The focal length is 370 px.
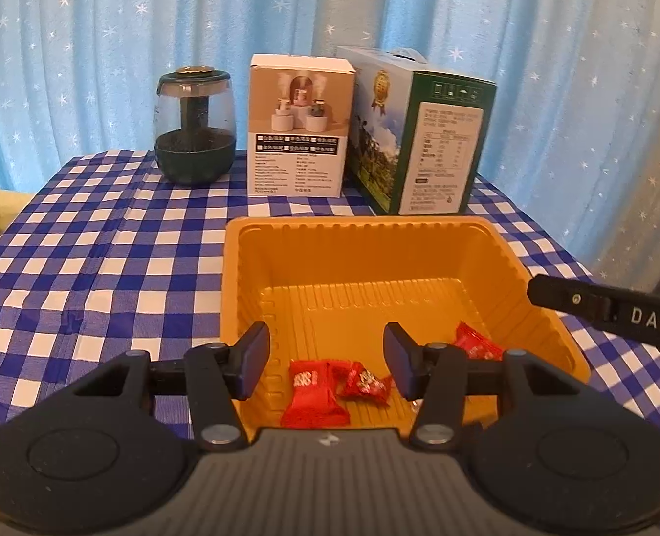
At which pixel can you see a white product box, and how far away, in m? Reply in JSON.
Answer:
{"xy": [299, 127], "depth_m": 0.448}

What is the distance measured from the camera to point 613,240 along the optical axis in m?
0.932

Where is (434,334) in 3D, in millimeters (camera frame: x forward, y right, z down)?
(334, 99, 65)

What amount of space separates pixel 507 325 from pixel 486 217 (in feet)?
0.841

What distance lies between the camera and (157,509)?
4.1 cm

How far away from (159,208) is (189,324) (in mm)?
216

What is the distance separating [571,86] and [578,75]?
0.032 m

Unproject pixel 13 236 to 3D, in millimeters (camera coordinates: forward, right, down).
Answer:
(351, -425, -32)

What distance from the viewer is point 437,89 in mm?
365

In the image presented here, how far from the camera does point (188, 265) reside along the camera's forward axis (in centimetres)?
36.8

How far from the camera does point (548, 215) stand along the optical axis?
83.1 cm

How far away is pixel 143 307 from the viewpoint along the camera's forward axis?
314 mm

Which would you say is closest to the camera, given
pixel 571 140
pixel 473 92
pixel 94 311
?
pixel 94 311

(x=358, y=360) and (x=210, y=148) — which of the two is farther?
(x=210, y=148)

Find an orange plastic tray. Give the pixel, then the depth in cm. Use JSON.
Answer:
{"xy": [363, 245], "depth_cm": 35.2}

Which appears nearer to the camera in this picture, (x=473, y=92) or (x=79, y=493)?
(x=79, y=493)

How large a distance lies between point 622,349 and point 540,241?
0.210 m

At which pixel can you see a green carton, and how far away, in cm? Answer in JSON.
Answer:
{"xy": [416, 132], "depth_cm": 39.5}

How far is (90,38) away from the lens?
59.4cm

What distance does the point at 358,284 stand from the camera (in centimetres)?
37.3
